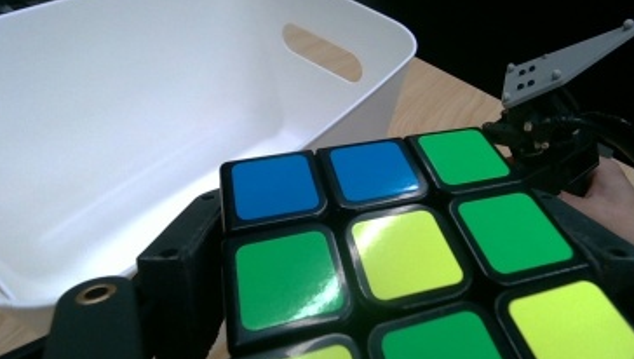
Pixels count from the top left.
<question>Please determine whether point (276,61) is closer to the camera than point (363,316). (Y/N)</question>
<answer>N.</answer>
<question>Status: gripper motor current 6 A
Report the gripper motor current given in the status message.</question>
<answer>The gripper motor current is 6 A.</answer>
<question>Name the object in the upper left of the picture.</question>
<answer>A white plastic bin</answer>
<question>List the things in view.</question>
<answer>A puzzle cube, a white bin, black gripper fingers, a wooden surface, a grey bracket-like part and part of a person's hand or arm are in view.</answer>
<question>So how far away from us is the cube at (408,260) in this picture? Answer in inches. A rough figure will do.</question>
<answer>3 in.</answer>
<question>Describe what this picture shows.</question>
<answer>A puzzle cube with blue, green and yellow stickers is held up close between black gripper fingers, with a white plastic bin on a wooden surface behind it.</answer>
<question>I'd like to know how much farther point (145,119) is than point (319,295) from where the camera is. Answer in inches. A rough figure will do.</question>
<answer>10 in.</answer>
